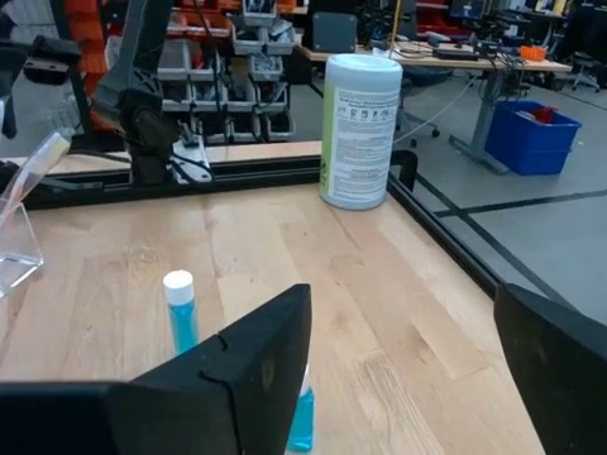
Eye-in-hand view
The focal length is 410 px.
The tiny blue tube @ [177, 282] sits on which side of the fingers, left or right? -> My answer: left.
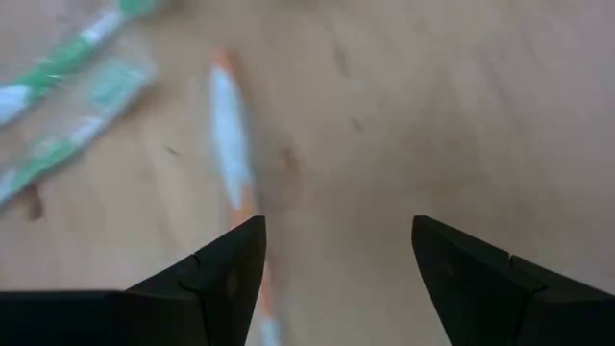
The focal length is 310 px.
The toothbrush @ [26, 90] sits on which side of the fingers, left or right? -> My answer: left.
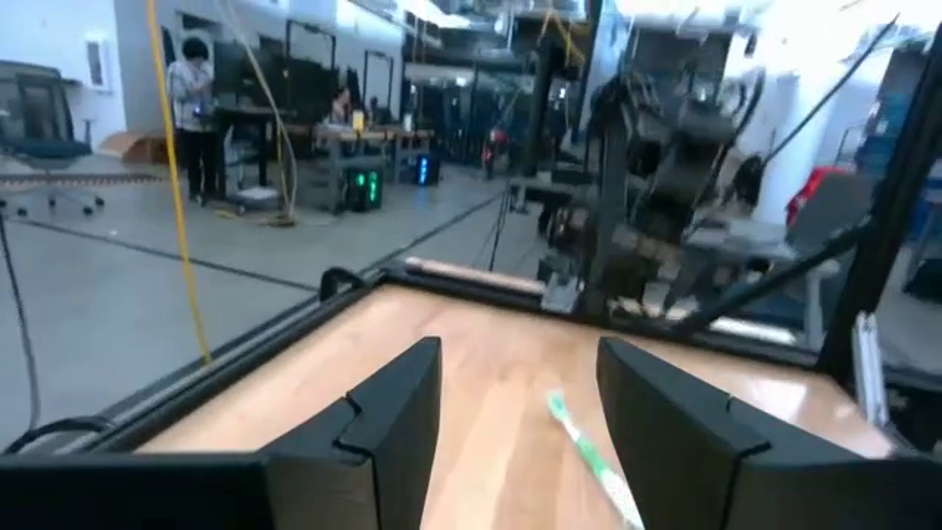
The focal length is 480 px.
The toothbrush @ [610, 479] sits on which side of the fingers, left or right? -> My answer: right.
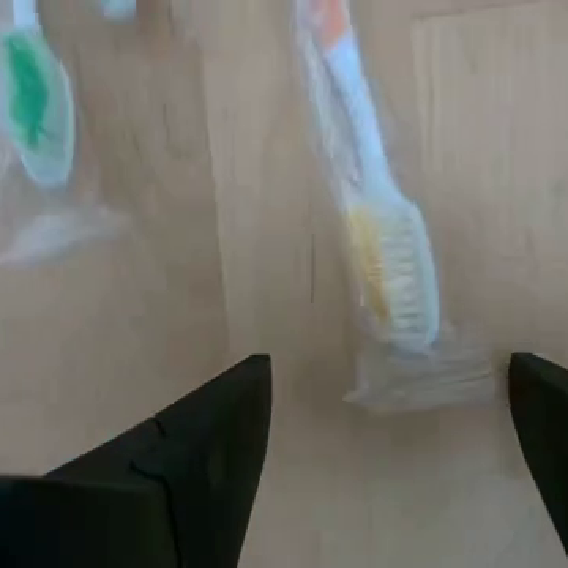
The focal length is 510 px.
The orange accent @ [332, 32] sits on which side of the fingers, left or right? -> My answer: left.
